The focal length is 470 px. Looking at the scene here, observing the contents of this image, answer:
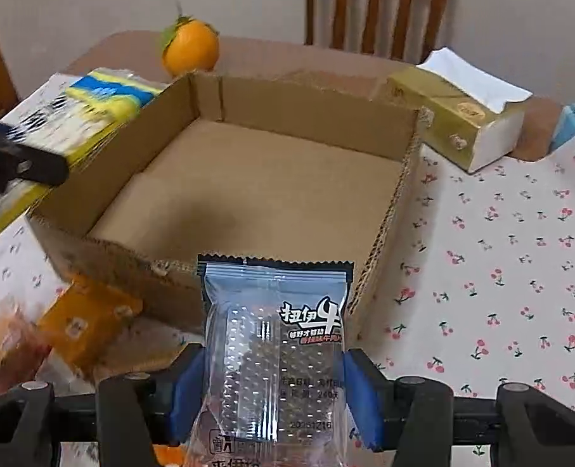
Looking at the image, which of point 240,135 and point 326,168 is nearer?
point 326,168

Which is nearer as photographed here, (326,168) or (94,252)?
(94,252)

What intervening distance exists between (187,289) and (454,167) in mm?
316

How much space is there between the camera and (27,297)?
361 millimetres

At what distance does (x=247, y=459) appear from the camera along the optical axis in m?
0.117

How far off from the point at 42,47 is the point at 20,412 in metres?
2.082

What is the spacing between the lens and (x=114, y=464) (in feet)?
0.203

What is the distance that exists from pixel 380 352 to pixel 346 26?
1.101m

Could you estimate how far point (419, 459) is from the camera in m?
0.065

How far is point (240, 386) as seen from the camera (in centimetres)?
12.8

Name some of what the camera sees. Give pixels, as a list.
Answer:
- clear blue-topped snack pouch (277,353)

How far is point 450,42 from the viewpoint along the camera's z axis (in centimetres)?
119.0

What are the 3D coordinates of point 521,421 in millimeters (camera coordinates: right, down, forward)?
(44, 34, 75)

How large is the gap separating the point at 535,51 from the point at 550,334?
3.545 ft

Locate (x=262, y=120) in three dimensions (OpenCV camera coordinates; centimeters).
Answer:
(-2.6, -12.0, 49.0)

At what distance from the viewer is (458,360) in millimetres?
321

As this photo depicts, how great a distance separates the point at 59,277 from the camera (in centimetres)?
36.6
